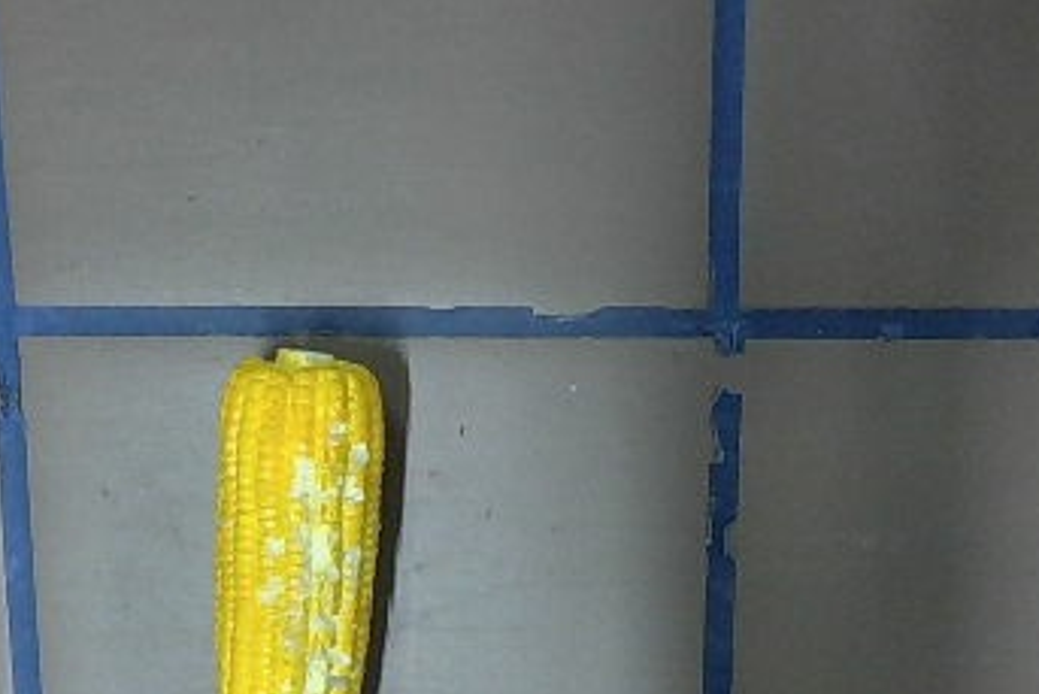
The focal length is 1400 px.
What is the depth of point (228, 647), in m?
0.446
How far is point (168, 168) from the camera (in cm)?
45.4
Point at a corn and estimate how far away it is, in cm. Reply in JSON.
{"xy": [304, 410], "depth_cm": 42.8}
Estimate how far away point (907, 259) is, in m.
0.449
